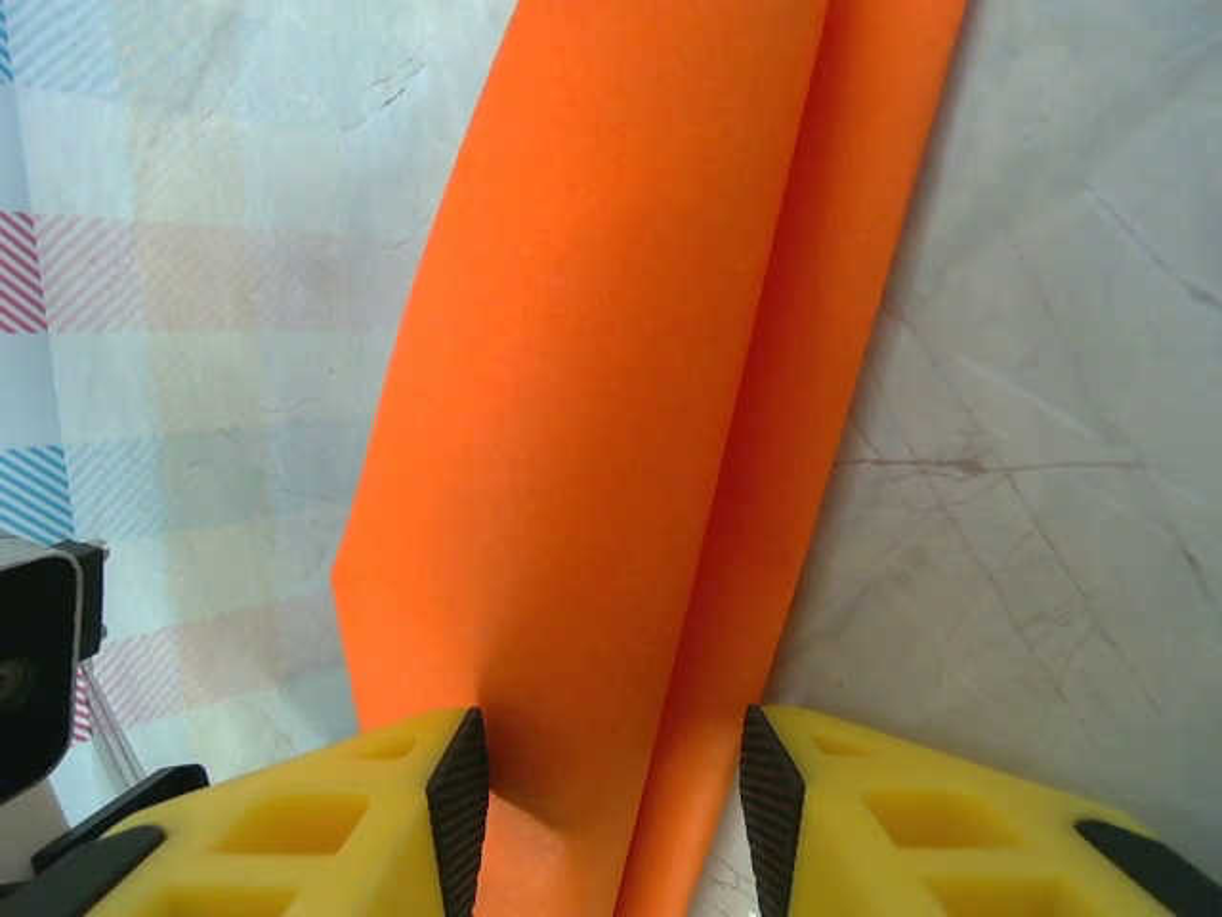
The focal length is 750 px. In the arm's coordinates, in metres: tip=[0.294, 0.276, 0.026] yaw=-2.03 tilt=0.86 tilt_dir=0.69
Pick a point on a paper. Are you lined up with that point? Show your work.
Paper: pixel (631, 383)
Where the gripper would land if lowered vertically: (614, 744)
Error right in the picture ≈ 0.010 m
Error up in the picture ≈ 0.045 m
Picture right, in the arm's axes = (cos(yaw), sin(yaw)) = (cos(-2.03), sin(-2.03)) = (-0.443, -0.896)
Picture up, in the arm's axes = (-sin(yaw), cos(yaw)) = (0.896, -0.443)
Move = error right · picture right + error up · picture up = 0.010 · (-0.443, -0.896) + 0.045 · (0.896, -0.443) = (0.036, -0.029) m
Goal = tip + move = (0.294, 0.276) + (0.036, -0.029) = (0.330, 0.247) m
Distance to move = √(0.036² + (-0.029)²) = 0.046 m
Lined up (within 0.02 m)? 0.046 ≥ 0.02, so no
